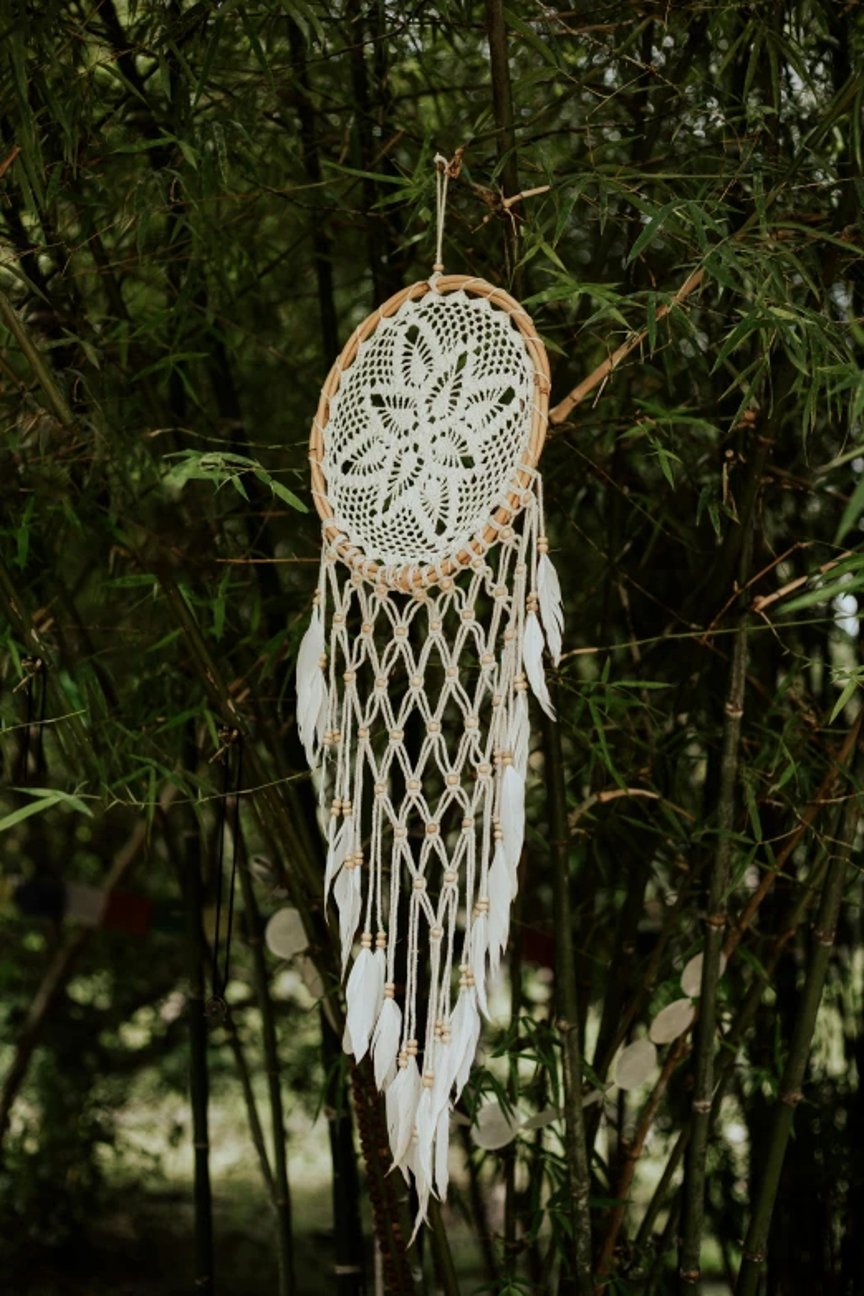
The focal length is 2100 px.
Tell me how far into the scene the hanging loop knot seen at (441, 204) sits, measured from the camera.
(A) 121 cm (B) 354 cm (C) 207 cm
(C)
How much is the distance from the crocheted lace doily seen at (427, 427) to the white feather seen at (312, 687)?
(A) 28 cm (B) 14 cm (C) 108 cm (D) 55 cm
(A)
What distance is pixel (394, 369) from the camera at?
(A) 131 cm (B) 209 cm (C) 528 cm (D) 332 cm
(B)
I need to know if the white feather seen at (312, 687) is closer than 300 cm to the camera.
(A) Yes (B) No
(A)
